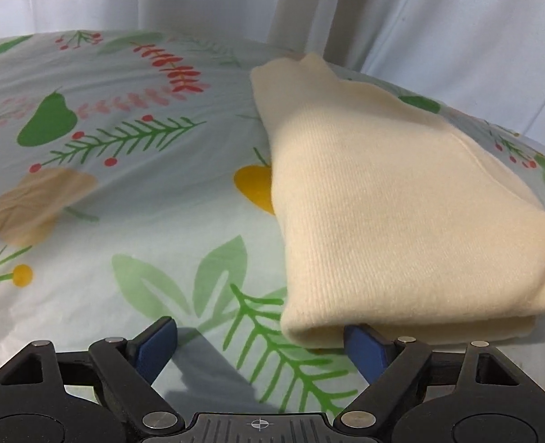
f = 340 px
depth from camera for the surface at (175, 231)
About 19.4 cm from the camera.
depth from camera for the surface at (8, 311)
About 13.4 cm from the camera.
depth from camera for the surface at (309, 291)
About 14.2 cm from the camera.
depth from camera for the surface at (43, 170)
About 20.3 cm from the camera.
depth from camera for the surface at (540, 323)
About 19.5 cm from the camera.
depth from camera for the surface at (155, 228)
About 19.2 cm from the camera.
